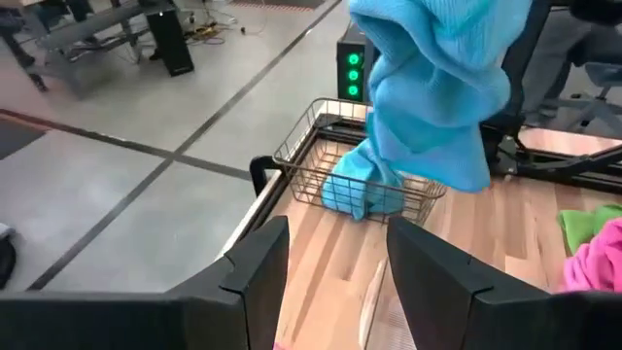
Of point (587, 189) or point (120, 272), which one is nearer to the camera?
point (587, 189)

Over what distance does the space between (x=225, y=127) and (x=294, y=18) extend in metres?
2.392

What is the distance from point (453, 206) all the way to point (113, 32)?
157.80 inches

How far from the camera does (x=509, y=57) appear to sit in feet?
1.716

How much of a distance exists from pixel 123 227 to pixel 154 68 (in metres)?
2.179

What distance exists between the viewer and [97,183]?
2.027m

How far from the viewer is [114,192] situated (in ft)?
6.411

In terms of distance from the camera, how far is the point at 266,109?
2545mm

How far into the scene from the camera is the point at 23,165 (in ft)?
7.256

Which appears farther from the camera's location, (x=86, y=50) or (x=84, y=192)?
(x=86, y=50)

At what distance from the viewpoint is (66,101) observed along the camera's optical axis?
2871mm

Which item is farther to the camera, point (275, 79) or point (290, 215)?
point (275, 79)

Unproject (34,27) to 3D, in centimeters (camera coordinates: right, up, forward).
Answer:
(-221.3, 119.1, 247.8)

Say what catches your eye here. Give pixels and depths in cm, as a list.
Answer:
- blue towel (362, 188): 53.7 cm

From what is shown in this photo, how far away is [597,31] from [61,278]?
275.3 cm

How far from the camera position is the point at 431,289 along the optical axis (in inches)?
2.91

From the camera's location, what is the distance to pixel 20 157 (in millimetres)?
2292

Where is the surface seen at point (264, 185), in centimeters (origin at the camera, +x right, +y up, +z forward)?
(-10.5, -1.6, 68.6)
